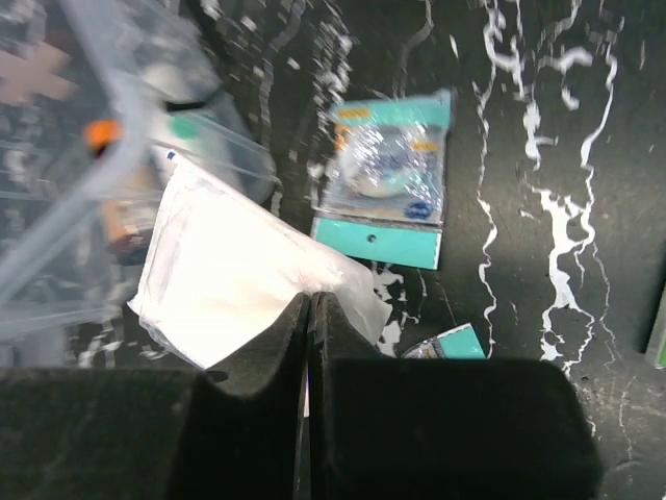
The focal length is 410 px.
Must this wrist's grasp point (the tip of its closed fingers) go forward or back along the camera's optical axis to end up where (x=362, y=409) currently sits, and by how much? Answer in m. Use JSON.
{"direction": "back", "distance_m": 0.115}

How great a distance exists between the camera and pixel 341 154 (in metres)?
0.25

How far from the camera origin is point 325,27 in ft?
0.86

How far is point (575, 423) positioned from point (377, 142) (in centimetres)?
22.1

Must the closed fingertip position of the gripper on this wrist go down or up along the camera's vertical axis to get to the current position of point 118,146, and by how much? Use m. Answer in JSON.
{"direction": "up", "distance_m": 0.060}

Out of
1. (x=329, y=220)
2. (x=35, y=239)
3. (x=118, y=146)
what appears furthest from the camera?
(x=329, y=220)

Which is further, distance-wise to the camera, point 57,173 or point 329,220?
point 57,173

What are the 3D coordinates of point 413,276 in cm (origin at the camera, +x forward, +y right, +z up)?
(24.2, 4.7, -1.3)

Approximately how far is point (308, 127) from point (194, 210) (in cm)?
11.9

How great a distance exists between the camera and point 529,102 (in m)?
0.22

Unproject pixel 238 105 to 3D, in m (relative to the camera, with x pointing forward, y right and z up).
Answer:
(0.285, -0.066, 0.104)

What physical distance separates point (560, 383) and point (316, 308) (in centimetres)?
9.8

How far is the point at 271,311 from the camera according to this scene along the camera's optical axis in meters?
0.16

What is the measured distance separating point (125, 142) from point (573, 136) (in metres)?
0.21

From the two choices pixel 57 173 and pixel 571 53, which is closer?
pixel 571 53

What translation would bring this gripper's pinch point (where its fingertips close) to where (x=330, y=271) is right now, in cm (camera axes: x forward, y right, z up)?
(0.7, 0.7, 1.0)

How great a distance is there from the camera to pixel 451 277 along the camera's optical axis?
9.20 inches

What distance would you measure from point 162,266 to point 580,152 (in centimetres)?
21.4

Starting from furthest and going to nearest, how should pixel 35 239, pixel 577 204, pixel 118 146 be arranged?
pixel 577 204
pixel 35 239
pixel 118 146

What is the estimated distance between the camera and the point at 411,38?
241 mm

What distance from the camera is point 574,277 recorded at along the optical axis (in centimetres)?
21.1

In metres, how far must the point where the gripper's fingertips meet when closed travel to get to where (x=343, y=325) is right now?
0.04

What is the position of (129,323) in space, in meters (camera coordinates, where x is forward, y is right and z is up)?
(0.323, -0.162, -0.055)

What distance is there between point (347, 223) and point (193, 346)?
0.11 metres

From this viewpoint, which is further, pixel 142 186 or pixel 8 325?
pixel 8 325

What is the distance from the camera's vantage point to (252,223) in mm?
166

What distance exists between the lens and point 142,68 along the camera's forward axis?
0.18m
